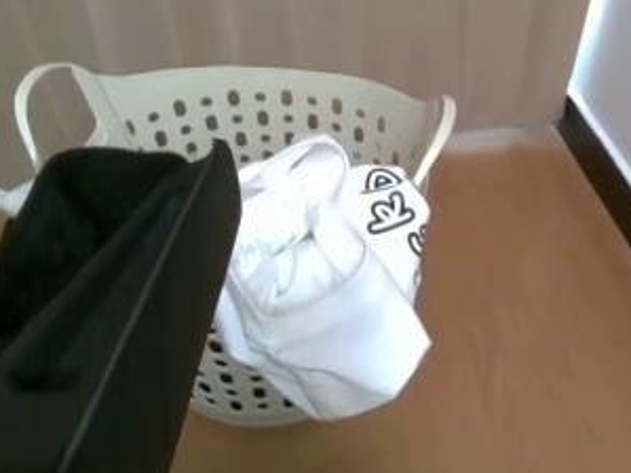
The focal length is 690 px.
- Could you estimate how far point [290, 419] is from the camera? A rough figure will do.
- 86 cm
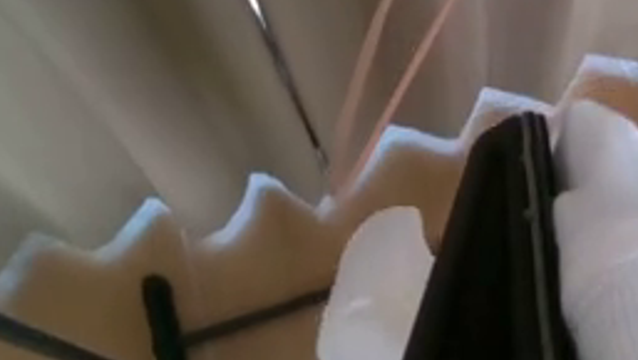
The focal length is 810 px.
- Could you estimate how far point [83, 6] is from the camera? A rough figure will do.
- 88 cm
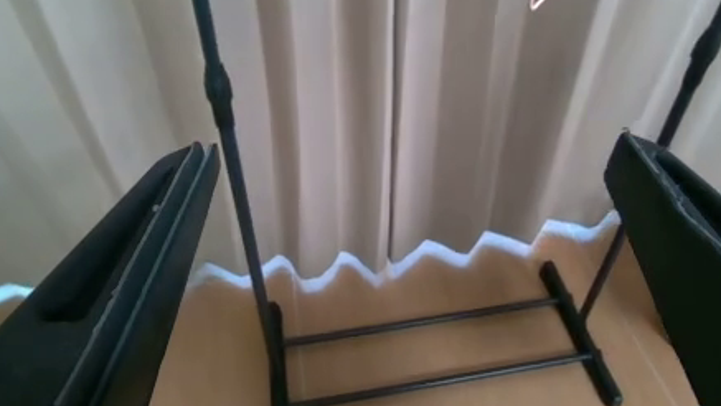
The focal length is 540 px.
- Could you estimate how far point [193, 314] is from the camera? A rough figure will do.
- 144 cm
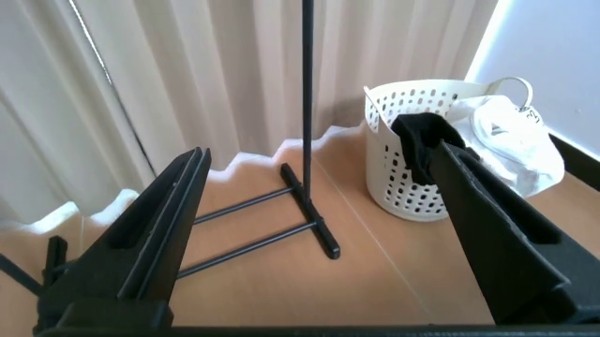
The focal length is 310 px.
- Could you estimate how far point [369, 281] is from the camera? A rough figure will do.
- 84 cm
